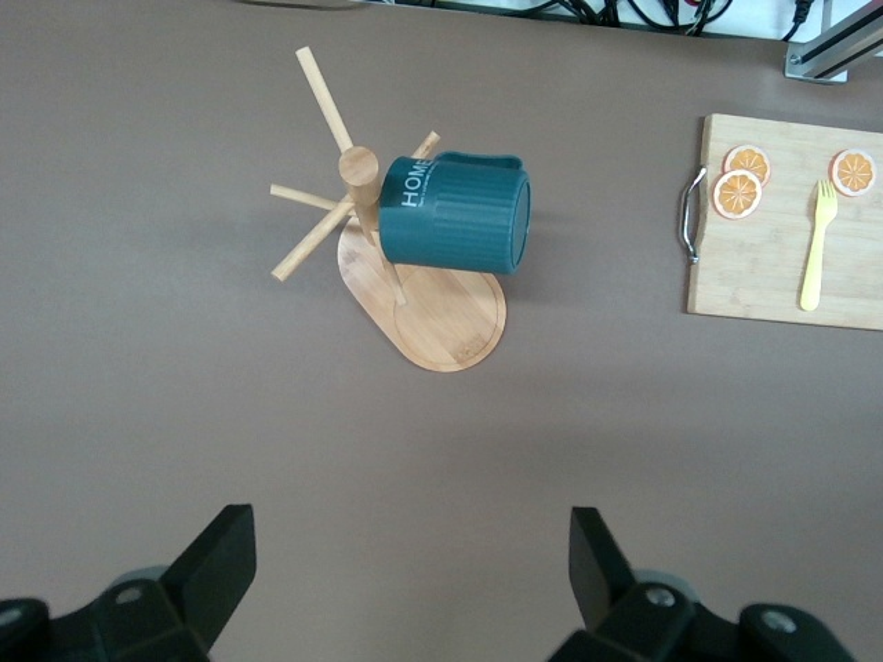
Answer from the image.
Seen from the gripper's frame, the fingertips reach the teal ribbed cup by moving 1.7 cm to the right, 12.8 cm up and 19.5 cm forward.
